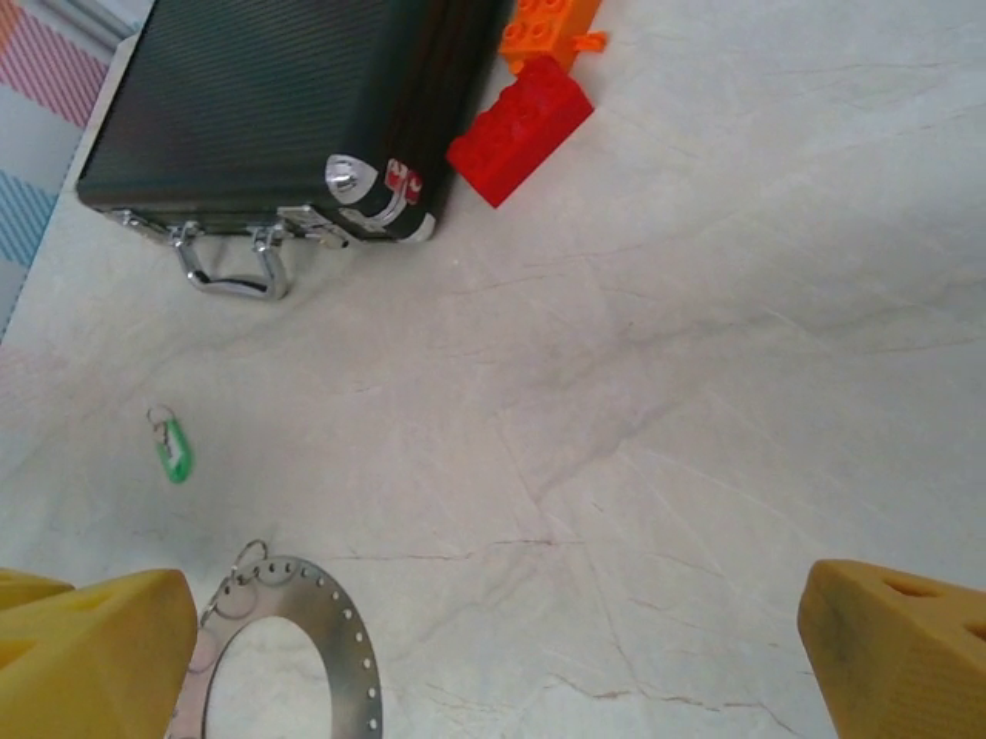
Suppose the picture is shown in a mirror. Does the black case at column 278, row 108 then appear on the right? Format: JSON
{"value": "yes"}
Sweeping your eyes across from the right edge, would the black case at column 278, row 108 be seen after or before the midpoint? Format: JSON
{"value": "after"}
